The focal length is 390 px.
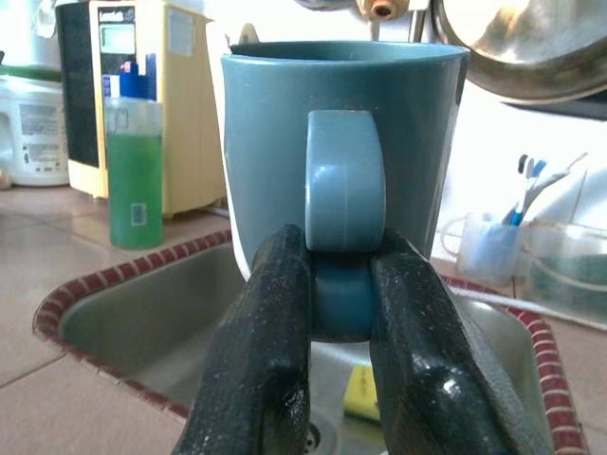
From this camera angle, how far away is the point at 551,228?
394 mm

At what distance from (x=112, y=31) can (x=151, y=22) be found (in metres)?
0.072

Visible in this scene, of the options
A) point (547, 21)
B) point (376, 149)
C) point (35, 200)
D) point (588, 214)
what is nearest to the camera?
point (376, 149)

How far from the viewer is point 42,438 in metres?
0.200

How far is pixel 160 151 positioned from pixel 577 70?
1.483 feet

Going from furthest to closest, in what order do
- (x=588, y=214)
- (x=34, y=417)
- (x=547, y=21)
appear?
1. (x=588, y=214)
2. (x=547, y=21)
3. (x=34, y=417)

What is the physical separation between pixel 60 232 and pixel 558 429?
0.544 metres

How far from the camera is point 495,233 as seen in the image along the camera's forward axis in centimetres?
44.6

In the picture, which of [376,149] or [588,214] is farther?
[588,214]

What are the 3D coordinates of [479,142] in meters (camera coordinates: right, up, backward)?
(0.227, 0.102, -0.492)

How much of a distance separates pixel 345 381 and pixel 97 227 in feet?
1.279

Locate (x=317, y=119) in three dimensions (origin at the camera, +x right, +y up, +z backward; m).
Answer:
(0.003, 0.024, -0.091)

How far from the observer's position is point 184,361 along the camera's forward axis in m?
0.489

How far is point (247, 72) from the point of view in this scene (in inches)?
3.97

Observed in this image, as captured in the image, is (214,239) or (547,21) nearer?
(547,21)

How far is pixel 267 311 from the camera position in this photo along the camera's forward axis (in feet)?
0.208

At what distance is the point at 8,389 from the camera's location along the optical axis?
0.230m

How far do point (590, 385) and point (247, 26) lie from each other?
35.3 cm

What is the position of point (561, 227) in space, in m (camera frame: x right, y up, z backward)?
(0.262, -0.007, -0.386)

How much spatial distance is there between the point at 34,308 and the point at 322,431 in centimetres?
31.4

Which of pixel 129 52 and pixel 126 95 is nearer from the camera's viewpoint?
pixel 126 95

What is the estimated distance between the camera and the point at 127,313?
1.339 feet

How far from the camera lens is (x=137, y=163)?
0.426 m
